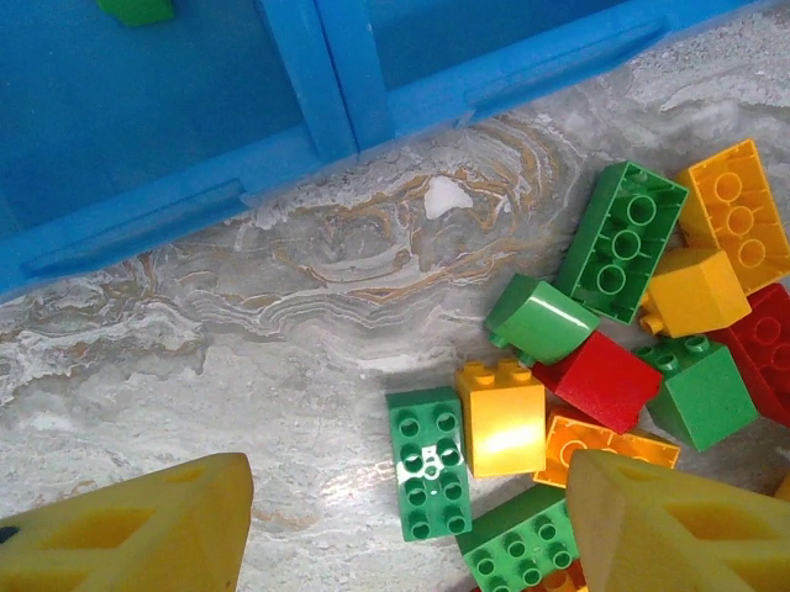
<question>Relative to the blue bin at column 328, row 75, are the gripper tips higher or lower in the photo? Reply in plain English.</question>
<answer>The gripper tips are lower in the photo.</answer>
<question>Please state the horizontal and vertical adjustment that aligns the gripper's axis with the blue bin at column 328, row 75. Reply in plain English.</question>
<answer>Move the gripper 2.1 cm left and 6.9 cm up.</answer>
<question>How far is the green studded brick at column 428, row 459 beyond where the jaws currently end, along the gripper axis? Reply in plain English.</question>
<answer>9.1 cm more.</answer>
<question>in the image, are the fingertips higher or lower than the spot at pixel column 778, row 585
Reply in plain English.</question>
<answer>In the image, the fingertips appear higher than the spot at pixel column 778, row 585.</answer>
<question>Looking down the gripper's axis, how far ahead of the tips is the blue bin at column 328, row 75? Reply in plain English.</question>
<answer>About 7.1 cm along the axis.</answer>
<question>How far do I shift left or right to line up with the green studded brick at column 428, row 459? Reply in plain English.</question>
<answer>About 1.0 cm right, I think.</answer>
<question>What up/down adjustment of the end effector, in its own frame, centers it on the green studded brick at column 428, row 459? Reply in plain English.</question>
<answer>The up/down offset of the green studded brick at column 428, row 459 from the tool axis, in the end effector's frame, is 8.4 cm down.</answer>
